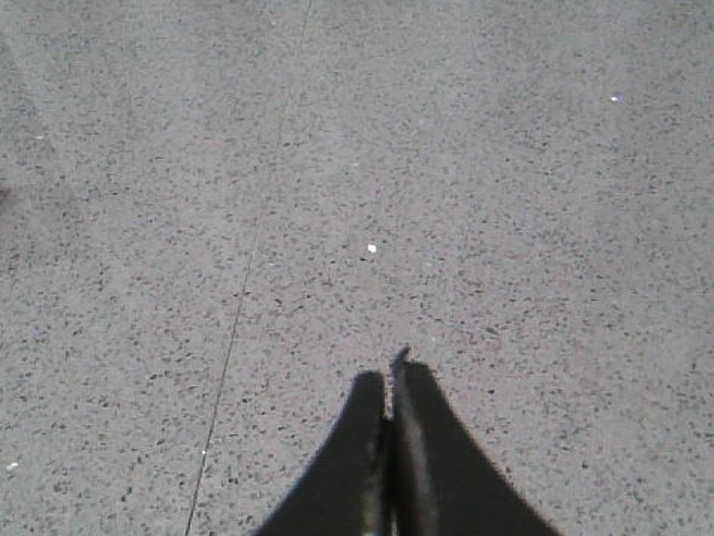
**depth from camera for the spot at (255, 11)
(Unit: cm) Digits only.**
58.7

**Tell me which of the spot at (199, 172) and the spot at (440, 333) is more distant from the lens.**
spot at (199, 172)

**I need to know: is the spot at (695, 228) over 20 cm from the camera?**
yes

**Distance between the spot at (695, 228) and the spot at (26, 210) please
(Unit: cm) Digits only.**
37.1

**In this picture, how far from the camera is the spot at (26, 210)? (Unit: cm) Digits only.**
42.9

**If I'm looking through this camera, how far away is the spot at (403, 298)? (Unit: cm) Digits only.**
36.4

